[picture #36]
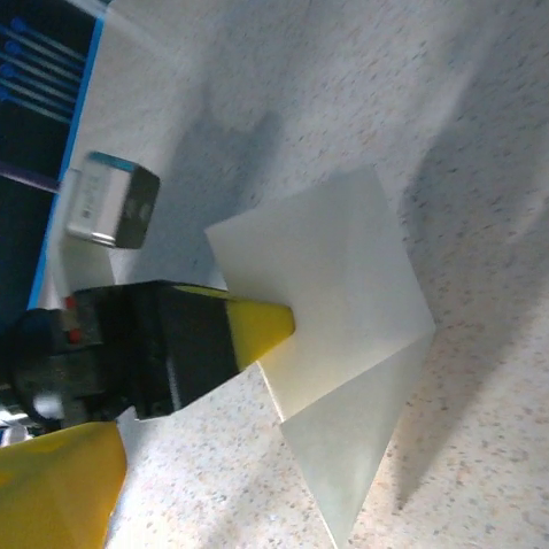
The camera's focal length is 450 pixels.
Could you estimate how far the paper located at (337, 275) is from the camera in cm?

~24.0 centimeters

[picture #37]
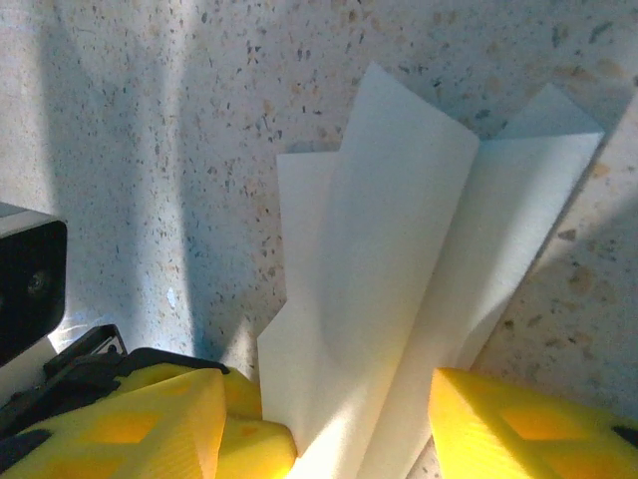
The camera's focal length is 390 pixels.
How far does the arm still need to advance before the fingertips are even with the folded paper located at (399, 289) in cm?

~1.3 centimeters

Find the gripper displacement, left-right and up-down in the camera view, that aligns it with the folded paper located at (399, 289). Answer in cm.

right 1.8 centimeters; up 1.9 centimeters

